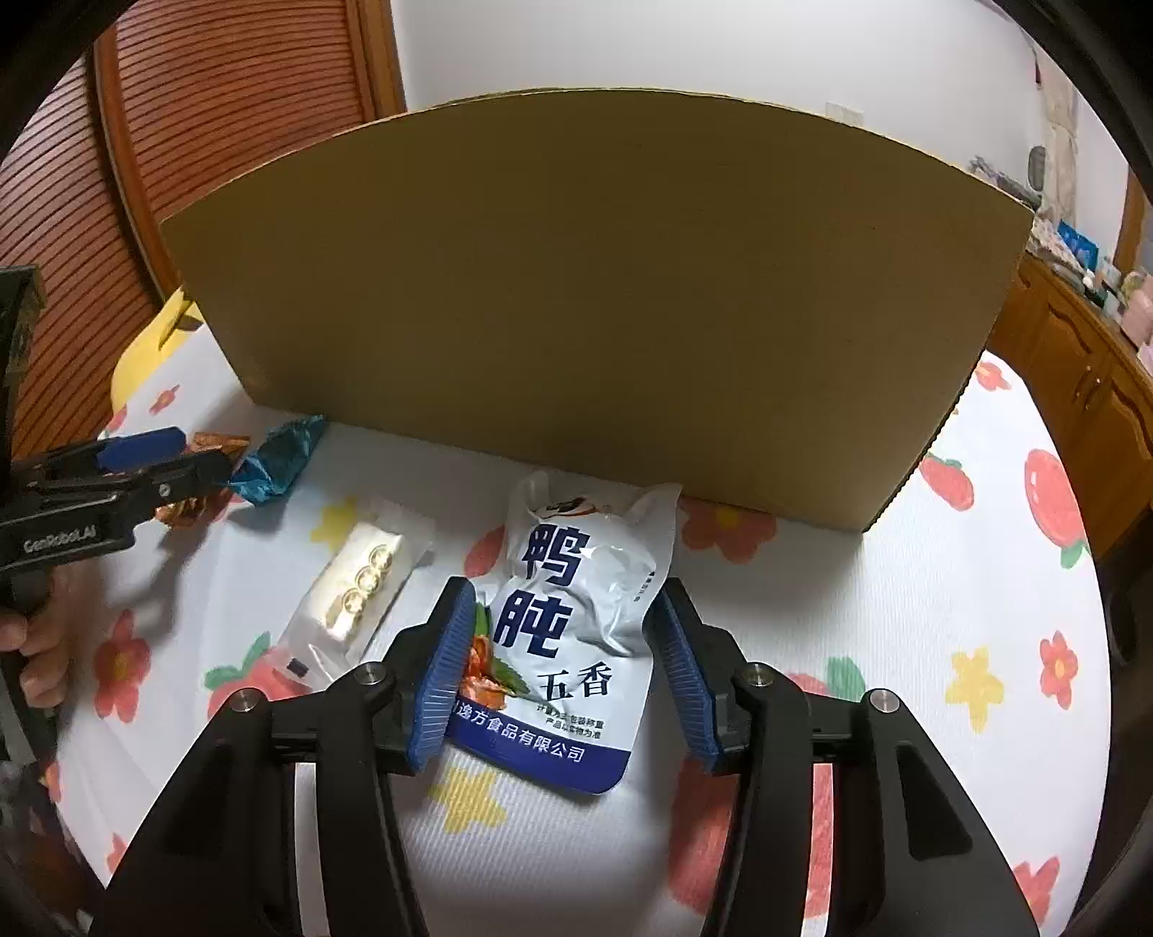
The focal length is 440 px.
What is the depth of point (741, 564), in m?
0.131
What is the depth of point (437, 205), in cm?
8.8
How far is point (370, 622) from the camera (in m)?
0.120
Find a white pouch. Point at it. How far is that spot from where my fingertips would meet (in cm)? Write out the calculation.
Where the fingertips would meet: pixel (568, 599), depth ≈ 12.9 cm
White pouch: pixel (554, 687), depth ≈ 10.0 cm
Ahead = object depth - fingertip depth = 10.0 - 12.9 = -2.9 cm
Right of the fingertips ≈ -0.4 cm
Down from the fingertips ≈ 1.5 cm
Distance = √(ahead² + right² + down²) = √((-2.9)² + (-0.4)² + 1.5²) = 3.3 cm
